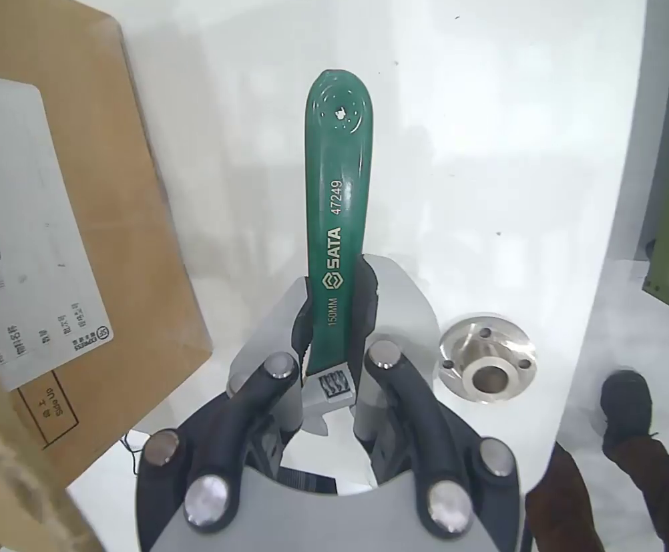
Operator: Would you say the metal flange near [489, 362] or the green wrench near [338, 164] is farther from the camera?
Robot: The metal flange.
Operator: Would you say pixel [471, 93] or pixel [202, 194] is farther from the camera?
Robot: Pixel [202, 194].
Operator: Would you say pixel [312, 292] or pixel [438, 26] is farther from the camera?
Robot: Pixel [438, 26].
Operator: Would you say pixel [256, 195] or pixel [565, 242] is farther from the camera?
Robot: Pixel [256, 195].
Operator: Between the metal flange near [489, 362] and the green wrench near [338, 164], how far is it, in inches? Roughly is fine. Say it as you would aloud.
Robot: Five inches.
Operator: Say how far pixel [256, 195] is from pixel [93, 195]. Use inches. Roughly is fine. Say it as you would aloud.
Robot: Three inches.
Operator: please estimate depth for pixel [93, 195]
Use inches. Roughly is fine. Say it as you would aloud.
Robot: Seven inches.
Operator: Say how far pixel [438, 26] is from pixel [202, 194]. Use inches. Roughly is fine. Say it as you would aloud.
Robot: Six inches.
